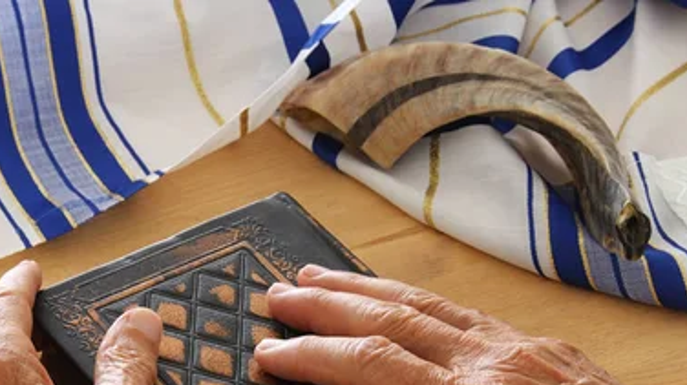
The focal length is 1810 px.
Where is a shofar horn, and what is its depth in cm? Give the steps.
Location: (461, 92)
Endpoints: (322, 73), (625, 172)
Size in the image = √((625 - 322)² + (172 - 73)²) = 319 px
Real size ≈ 15.0 cm
Distance = focal length × real size / size in the image = 1810 × 15.0 / 319 = 85.1 cm
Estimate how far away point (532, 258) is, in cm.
83.3
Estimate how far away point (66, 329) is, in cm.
73.0
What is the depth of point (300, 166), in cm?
89.2
